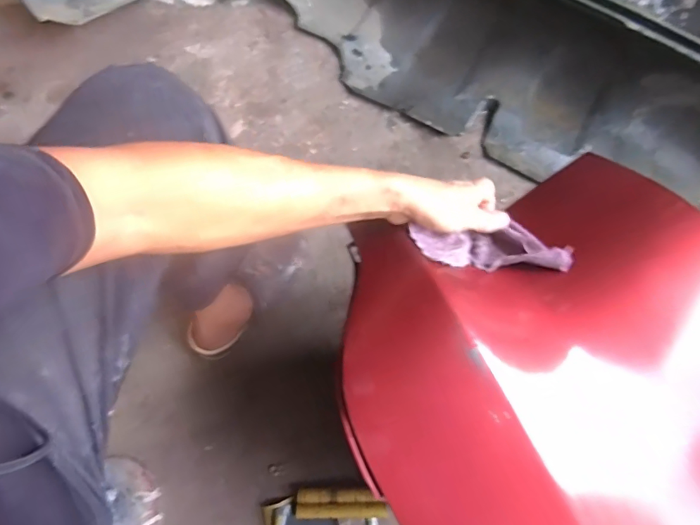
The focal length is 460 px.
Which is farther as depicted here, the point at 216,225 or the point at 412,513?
the point at 412,513

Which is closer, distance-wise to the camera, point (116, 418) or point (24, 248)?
point (24, 248)

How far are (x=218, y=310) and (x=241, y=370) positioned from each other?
11.9 cm

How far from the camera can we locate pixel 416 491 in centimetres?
39.0

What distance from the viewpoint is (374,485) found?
1.293 ft

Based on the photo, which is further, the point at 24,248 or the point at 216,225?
the point at 216,225

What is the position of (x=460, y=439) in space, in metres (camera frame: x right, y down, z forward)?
(0.092, 0.148, 0.381)

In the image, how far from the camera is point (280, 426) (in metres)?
0.749

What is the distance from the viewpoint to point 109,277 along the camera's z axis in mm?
405

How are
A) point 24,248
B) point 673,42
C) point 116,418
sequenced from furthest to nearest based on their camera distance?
point 673,42 → point 116,418 → point 24,248

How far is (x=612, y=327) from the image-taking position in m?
0.450

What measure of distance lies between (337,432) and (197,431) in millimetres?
229

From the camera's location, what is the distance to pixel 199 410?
754 mm

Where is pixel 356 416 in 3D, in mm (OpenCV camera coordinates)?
(6, 134, 398)

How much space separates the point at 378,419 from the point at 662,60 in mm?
949

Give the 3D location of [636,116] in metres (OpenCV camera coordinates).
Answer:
(0.606, -0.309, 0.966)

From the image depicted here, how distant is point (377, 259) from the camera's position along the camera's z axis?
46.2 cm

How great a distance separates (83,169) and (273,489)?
0.600m

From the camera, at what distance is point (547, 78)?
1.007 meters

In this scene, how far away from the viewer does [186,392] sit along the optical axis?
0.758 meters

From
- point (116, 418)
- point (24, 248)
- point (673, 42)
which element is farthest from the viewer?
point (673, 42)

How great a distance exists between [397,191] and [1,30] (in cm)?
103.2

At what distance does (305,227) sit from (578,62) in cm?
86.9
